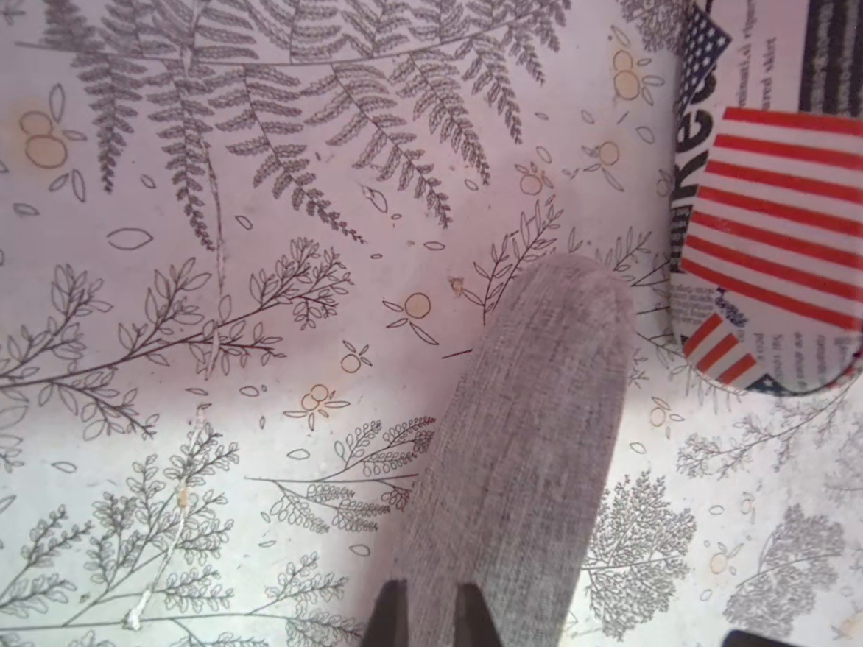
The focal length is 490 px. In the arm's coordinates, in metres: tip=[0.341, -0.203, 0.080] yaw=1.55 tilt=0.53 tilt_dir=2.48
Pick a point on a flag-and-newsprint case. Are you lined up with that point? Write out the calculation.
Flag-and-newsprint case: pixel (788, 230)
Going straight down, the gripper lands at: (445, 599)
Offset right in the picture: about 0.117 m
Offset up in the picture: about 0.072 m
Picture right, in the arm's axes = (cos(yaw), sin(yaw)) = (cos(1.55), sin(1.55)) = (0.021, 1.000)
Picture up, in the arm's axes = (-sin(yaw), cos(yaw)) = (-1.000, 0.021)
Move = offset right * picture right + offset up * picture up = 0.117 * (0.021, 1.000) + 0.072 * (-1.000, 0.021) = (-0.070, 0.119) m
Goal = tip + move = (0.341, -0.203) + (-0.070, 0.119) = (0.271, -0.084) m
Distance to move = sqrt((-0.070)^2 + 0.119^2) = 0.138 m
Lined up (within 0.02 m)? 0.138 >= 0.02, so no
